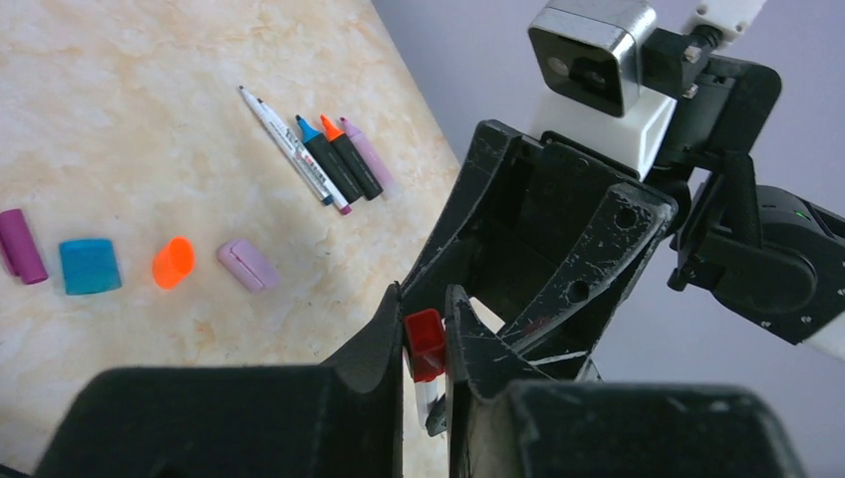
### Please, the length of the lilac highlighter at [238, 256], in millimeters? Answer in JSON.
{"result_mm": 46}

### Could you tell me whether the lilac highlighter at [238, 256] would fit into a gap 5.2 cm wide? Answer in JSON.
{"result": true}

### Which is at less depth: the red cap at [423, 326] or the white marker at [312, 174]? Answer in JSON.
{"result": "red cap"}

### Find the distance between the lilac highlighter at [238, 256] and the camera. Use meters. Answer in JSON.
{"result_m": 0.314}

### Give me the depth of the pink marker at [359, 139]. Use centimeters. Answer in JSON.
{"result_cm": 46.6}

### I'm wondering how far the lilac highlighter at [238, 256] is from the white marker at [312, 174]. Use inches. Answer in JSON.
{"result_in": 4.8}

